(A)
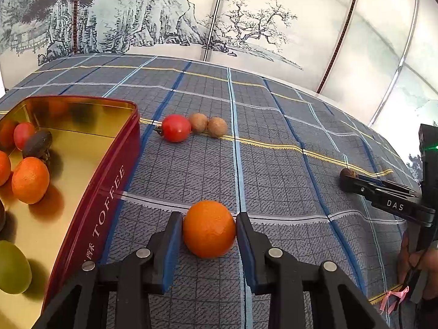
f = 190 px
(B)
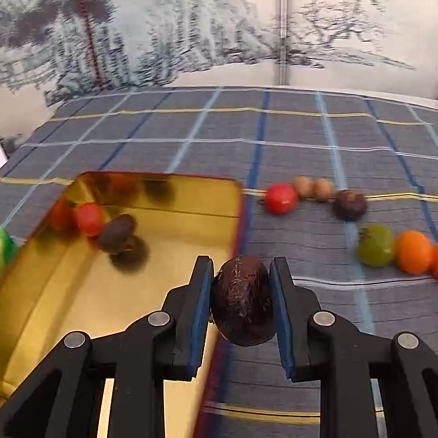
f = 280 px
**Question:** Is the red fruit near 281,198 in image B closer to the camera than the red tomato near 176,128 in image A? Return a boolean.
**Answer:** false

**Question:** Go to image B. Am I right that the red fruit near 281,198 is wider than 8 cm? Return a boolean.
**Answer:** false

